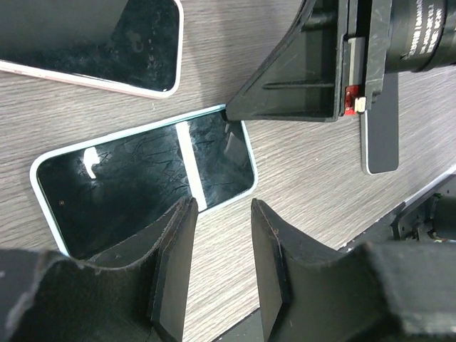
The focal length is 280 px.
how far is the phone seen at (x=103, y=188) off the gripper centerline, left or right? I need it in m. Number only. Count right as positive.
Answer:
-0.08
